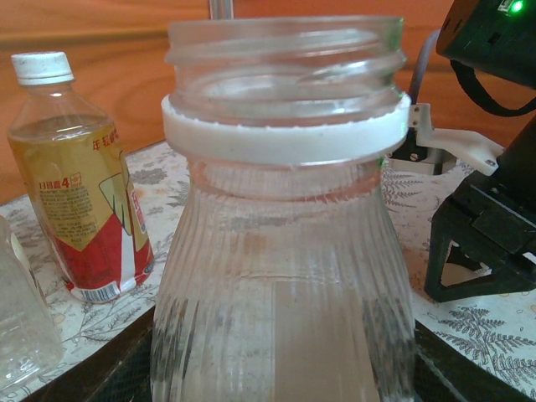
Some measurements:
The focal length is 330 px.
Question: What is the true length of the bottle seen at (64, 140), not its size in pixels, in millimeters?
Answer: ~179 mm

